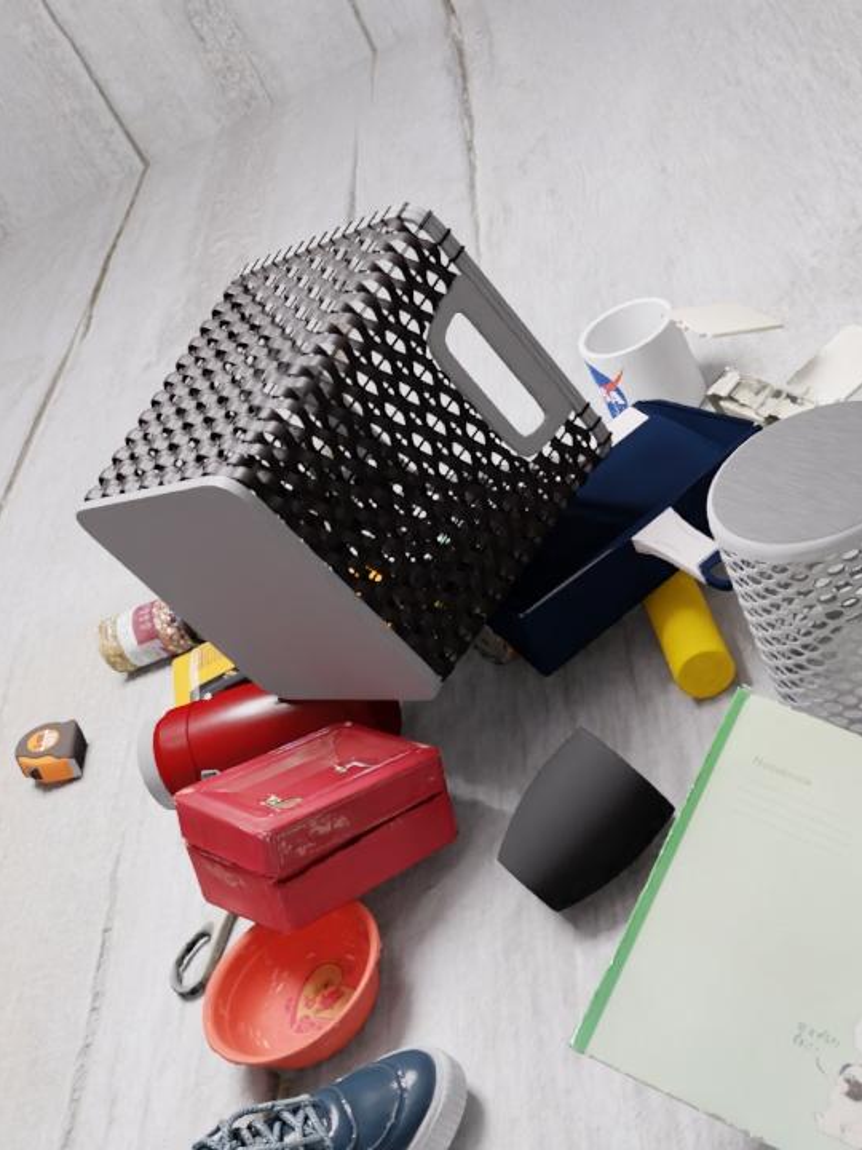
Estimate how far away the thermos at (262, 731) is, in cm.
117.6
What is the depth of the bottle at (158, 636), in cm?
139.8
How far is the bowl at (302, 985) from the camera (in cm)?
96.0
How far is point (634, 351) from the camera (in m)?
1.31
